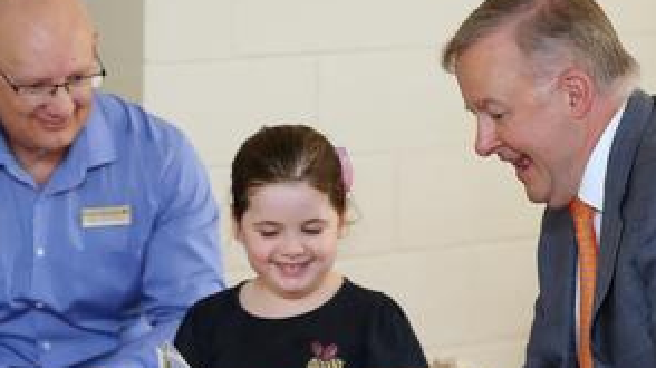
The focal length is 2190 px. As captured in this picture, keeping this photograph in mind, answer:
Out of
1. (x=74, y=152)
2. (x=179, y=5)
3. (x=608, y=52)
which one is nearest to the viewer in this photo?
(x=608, y=52)

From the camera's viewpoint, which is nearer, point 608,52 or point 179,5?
point 608,52

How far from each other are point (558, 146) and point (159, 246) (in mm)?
1120

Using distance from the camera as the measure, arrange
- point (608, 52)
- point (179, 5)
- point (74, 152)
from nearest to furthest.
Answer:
point (608, 52), point (74, 152), point (179, 5)

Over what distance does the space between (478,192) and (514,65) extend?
8.01 ft

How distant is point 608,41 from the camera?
117 inches

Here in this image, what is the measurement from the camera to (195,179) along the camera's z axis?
3928 mm

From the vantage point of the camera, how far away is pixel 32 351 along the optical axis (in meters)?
3.83

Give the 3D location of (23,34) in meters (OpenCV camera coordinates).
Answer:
(-0.51, -0.25, 3.69)

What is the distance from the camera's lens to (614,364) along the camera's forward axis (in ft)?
9.59

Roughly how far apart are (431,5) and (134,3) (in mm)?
799

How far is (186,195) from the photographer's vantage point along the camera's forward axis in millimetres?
3899

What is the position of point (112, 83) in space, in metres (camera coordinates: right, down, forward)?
(-0.47, -0.22, 4.83)

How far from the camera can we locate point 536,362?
324 centimetres

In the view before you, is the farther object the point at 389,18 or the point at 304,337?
the point at 389,18

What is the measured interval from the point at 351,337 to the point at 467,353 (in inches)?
84.2

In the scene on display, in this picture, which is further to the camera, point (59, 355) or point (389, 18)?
point (389, 18)

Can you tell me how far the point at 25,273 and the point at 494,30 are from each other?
118 cm

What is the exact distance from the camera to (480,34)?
2.97m

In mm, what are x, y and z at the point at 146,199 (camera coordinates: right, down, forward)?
(-321, 28, 3869)

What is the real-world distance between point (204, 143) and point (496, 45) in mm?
1954

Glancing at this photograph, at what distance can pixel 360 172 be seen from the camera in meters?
5.15

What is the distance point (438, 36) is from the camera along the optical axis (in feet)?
17.0
